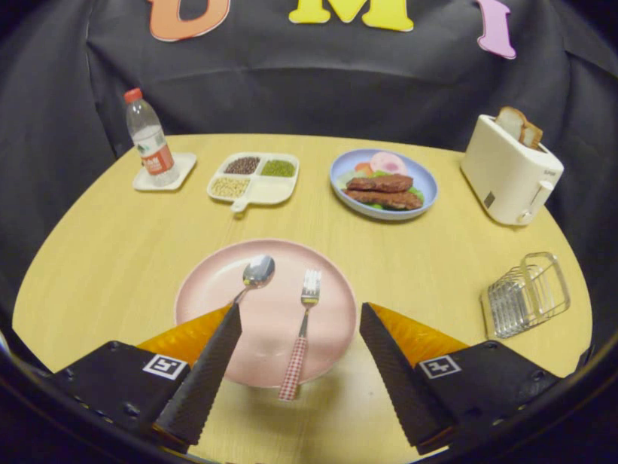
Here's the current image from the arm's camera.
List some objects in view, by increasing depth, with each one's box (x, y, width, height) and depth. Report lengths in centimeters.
- pink plate: [175, 239, 183, 149], 25.0 cm
- fork with checkered handle: [279, 270, 42, 131], 26.6 cm
- metal spoon: [233, 255, 42, 47], 28.8 cm
- plastic bottle: [123, 88, 56, 99], 33.2 cm
- white divided tray: [207, 152, 93, 61], 41.4 cm
- blue bowl: [330, 148, 108, 73], 44.0 cm

